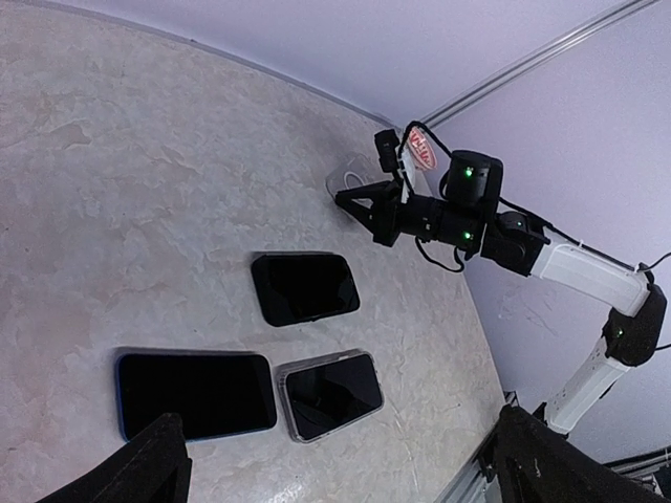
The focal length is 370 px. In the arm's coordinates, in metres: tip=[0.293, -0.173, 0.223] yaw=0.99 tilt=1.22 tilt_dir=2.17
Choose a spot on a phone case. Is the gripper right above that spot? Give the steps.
Phone case: at (291, 367)
Where the gripper would land: (128, 441)
Error right in the image ≈ 0.153 m
Error up in the image ≈ 0.098 m
Image right, in the arm's axes = (cos(yaw), sin(yaw)) = (cos(0.99), sin(0.99)) = (0.549, 0.836)
Image up, in the arm's axes = (-sin(yaw), cos(yaw)) = (-0.836, 0.549)
Move = error right × image right + error up × image up = 0.153 × (0.549, 0.836) + 0.098 × (-0.836, 0.549) = (0.002, 0.182) m
New position = tip + move = (0.293, -0.173) + (0.002, 0.182) = (0.295, 0.009) m
Length of the move = √(0.002² + 0.182²) = 0.182 m
Lined up (within 0.02 m)? 0.182 ≥ 0.02, so no
